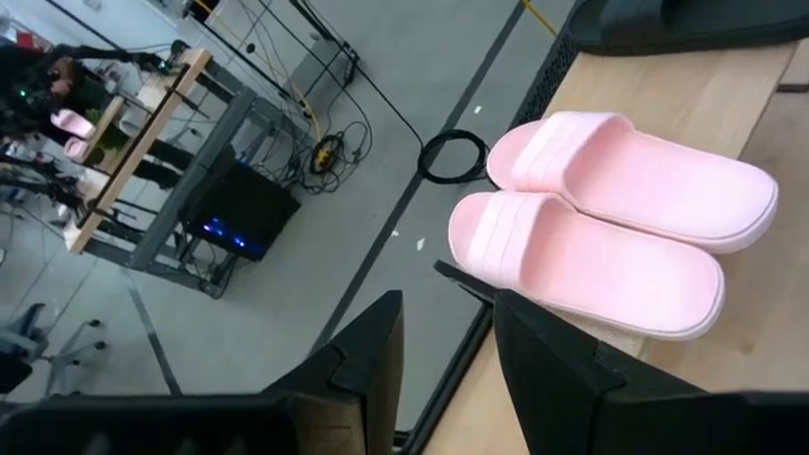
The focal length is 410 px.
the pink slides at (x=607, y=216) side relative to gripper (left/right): right
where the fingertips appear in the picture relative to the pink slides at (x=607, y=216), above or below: below
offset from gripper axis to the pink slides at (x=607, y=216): right: 16cm, then down: 5cm
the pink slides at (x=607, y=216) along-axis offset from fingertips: 24cm
